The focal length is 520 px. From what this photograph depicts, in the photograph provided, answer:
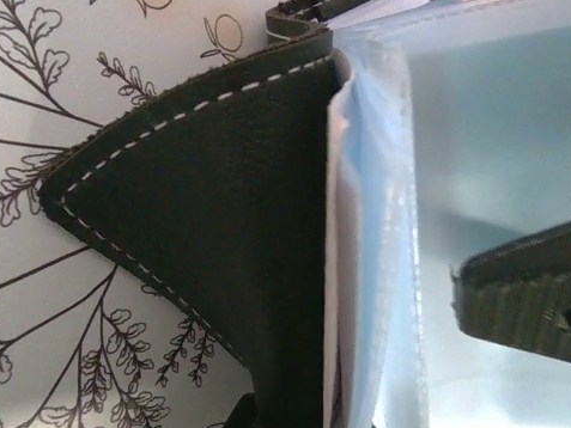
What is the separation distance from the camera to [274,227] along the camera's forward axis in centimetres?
7.5

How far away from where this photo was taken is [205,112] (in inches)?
2.85

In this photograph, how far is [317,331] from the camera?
0.254 ft

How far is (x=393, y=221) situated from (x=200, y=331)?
0.044m

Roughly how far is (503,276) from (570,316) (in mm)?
16

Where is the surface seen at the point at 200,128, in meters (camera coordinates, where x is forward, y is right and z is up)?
(0.073, -0.012, 0.012)

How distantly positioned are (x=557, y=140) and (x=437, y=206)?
2.4 centimetres

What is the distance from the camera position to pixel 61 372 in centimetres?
7.7

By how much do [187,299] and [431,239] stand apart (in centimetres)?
4.9

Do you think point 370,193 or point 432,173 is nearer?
point 370,193

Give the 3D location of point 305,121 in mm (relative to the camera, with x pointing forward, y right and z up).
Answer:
(72, 3, 13)

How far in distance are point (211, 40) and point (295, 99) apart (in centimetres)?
3.4

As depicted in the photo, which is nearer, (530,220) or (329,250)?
(329,250)

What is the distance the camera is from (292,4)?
0.363ft

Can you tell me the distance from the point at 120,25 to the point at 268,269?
46 mm

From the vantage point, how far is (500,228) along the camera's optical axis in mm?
100

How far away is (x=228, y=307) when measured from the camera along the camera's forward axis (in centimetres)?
8.1

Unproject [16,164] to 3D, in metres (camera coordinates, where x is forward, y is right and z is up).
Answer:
(0.073, -0.038, 0.007)

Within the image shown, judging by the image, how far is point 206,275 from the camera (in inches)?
3.14

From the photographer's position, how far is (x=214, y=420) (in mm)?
98
